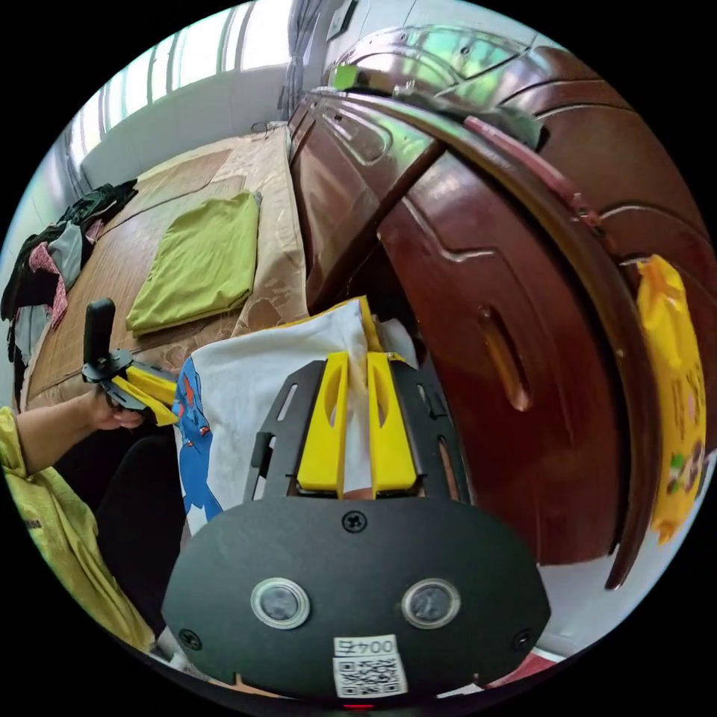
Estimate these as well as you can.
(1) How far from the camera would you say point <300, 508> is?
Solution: 48 millimetres.
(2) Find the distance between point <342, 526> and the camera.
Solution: 45 millimetres.
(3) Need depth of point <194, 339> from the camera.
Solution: 425 millimetres.
